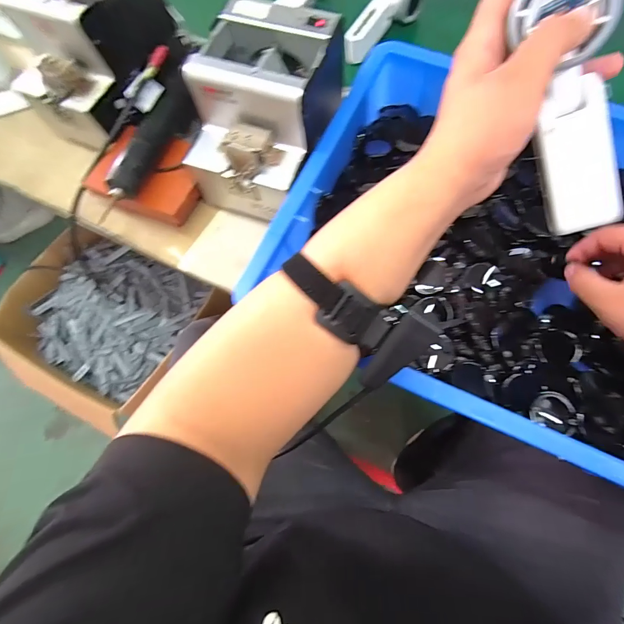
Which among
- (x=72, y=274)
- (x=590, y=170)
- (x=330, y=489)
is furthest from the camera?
(x=72, y=274)

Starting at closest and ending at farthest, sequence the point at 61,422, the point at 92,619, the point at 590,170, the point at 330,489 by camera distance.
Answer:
the point at 92,619 < the point at 590,170 < the point at 330,489 < the point at 61,422

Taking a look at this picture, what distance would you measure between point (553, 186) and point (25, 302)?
3.195 ft

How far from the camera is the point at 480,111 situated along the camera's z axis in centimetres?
20.2

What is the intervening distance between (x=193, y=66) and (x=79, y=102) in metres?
0.175

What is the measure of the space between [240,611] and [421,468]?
61.6cm

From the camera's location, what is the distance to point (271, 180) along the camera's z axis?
1.222 ft

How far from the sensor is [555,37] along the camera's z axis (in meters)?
0.182

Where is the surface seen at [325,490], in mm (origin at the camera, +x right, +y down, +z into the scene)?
(19, 216, 443)

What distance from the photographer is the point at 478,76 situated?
20.2 centimetres

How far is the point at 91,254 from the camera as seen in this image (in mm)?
870

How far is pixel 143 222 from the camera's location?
445 millimetres

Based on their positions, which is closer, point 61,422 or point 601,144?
point 601,144

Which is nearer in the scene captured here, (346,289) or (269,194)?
(346,289)

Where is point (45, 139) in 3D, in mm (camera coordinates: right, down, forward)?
(-385, -254, 532)

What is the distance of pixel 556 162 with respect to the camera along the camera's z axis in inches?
9.37

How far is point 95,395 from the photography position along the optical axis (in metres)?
0.764

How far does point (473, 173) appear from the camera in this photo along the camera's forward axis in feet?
0.711

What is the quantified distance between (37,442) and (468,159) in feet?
4.788

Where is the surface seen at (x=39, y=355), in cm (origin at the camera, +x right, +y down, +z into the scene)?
(-60.5, 9.3, 84.4)

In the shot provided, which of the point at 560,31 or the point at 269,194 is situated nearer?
the point at 560,31

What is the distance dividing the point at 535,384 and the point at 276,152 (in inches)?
14.22

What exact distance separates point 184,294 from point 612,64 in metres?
0.832
